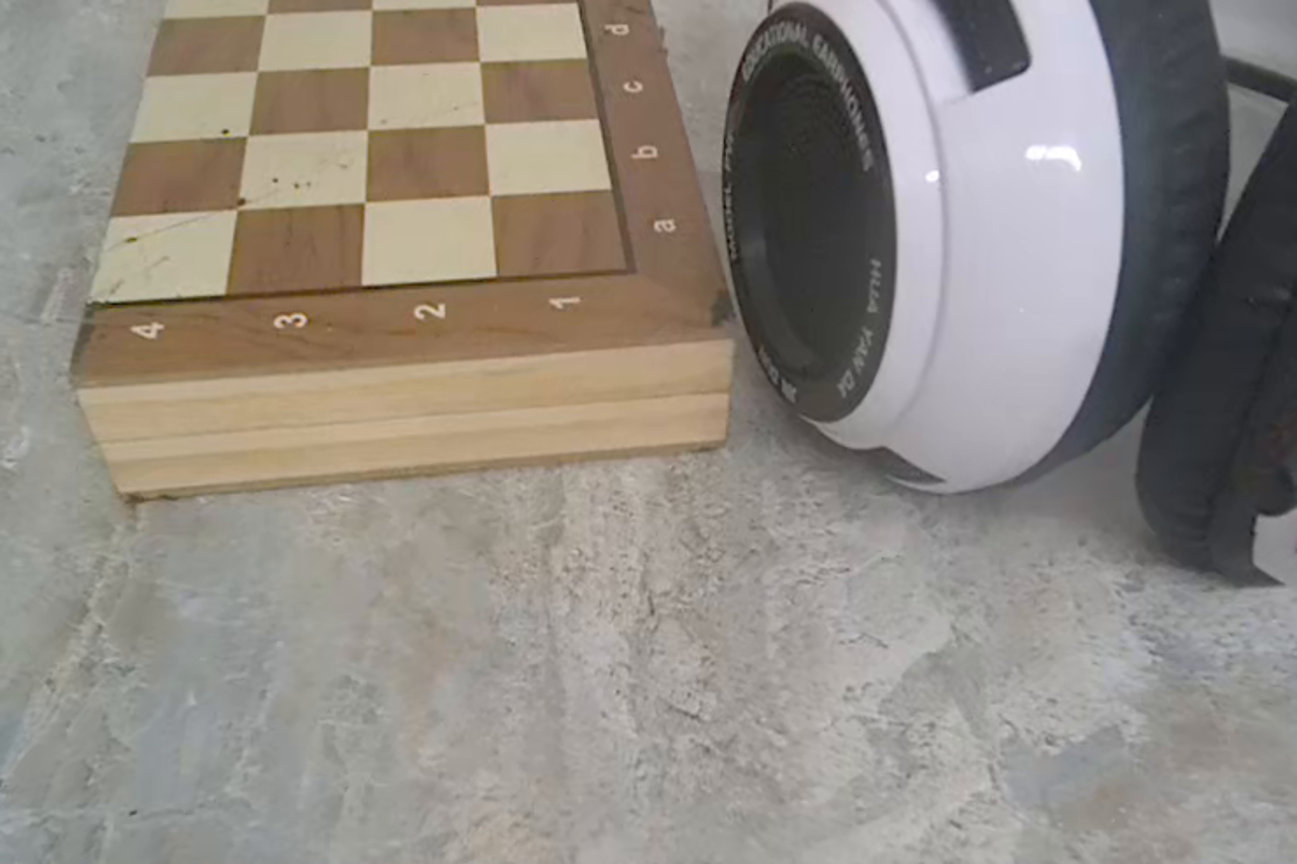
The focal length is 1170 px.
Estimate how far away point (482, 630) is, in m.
0.214
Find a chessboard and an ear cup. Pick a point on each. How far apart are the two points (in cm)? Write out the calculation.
Chessboard: at (403, 258), depth ≈ 23.1 cm
Ear cup: at (1257, 339), depth ≈ 18.4 cm
Offset in the image plane ≈ 14.6 cm
Depth offset = 23.1 - 18.4 = 4.7 cm
Total distance = √(offset in the image plane² + depth offset²) = √(14.6² + 4.7²) = 15.3 cm
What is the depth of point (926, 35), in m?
0.183
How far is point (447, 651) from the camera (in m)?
0.211
